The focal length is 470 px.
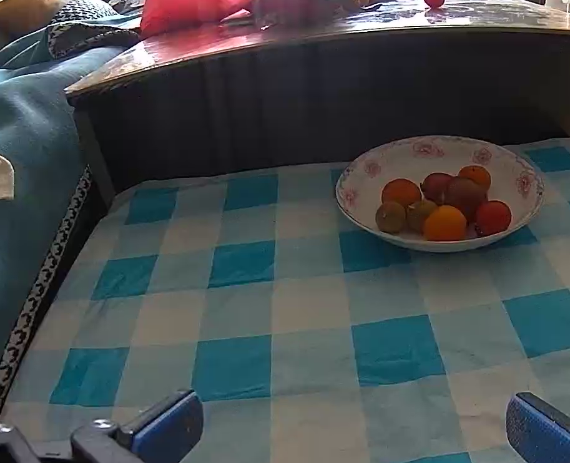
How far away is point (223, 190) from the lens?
1.626 feet

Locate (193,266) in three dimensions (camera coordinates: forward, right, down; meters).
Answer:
(0.402, -0.081, 0.029)

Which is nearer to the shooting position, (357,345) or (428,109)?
(357,345)

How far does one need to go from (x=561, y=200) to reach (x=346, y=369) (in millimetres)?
269

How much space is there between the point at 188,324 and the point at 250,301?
0.167ft

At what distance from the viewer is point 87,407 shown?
288 millimetres

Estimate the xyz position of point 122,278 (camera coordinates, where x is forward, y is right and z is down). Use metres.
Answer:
(0.404, -0.148, 0.039)

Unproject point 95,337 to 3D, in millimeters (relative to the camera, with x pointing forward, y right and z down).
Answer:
(346, -155, 80)

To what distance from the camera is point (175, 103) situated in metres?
0.47

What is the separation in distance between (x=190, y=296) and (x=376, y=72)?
284 mm

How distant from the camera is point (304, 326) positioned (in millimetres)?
323

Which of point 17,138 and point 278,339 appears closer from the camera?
point 278,339

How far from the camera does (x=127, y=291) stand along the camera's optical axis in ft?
1.27

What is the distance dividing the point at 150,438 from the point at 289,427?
168mm

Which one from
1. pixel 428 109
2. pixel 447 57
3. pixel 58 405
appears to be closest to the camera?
pixel 58 405

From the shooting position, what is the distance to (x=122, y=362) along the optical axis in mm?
321

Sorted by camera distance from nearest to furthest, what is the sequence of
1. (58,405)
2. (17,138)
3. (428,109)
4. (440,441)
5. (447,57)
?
(440,441) < (58,405) < (17,138) < (447,57) < (428,109)

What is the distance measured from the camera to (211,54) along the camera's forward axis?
17.17 inches

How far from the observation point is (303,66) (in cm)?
44.9

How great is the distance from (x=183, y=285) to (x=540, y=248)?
0.30 meters

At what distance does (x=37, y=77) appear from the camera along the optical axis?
483 millimetres

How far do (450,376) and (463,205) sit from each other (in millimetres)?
144

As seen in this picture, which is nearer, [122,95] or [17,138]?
[17,138]
